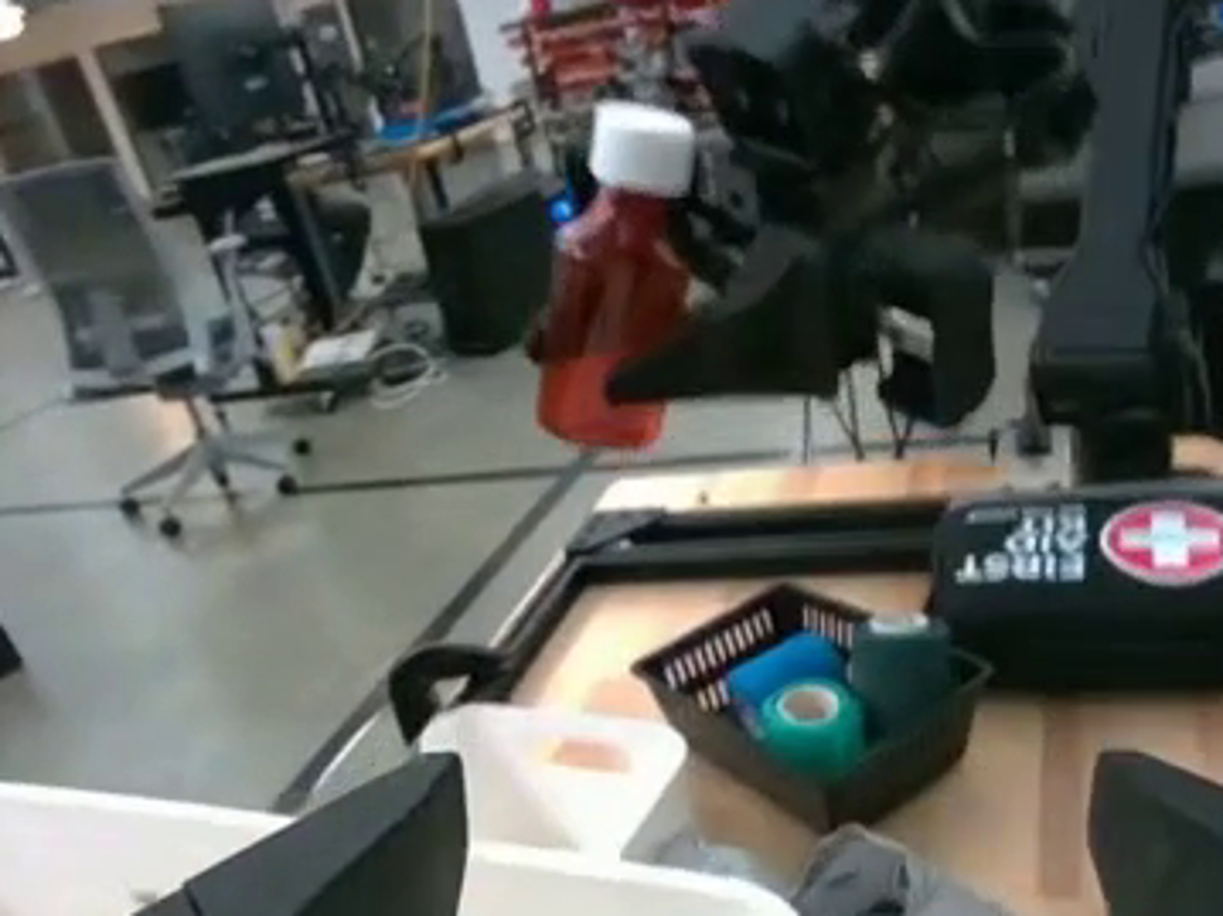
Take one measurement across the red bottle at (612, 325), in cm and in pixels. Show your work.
Real size ≈ 10.1 cm
Edges: (590, 443), (654, 109)
Size in the image = √((654 - 590)² + (443 - 109)²) = 340 px
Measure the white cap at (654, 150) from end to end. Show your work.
Real size ≈ 2.9 cm
Edges: (595, 142), (693, 156)
Size in the image = √((693 - 595)² + (156 - 142)²) = 99 px
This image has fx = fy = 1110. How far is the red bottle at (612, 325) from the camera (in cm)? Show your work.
Depth = focal length · real size / size in the image = 1110 · 10.1 / 340 = 33.0 cm
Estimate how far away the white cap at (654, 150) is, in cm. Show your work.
Depth = focal length · real size / size in the image = 1110 · 2.9 / 99 = 32.5 cm
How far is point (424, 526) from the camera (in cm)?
327.1
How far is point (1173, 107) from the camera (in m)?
0.58
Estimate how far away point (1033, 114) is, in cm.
42.8
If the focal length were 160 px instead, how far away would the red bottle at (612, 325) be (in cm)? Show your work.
Depth = focal length · real size / size in the image = 160 · 10.1 / 340 = 4.8 cm
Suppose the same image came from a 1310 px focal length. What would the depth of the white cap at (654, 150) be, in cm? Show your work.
Depth = focal length · real size / size in the image = 1310 · 2.9 / 99 = 38.4 cm
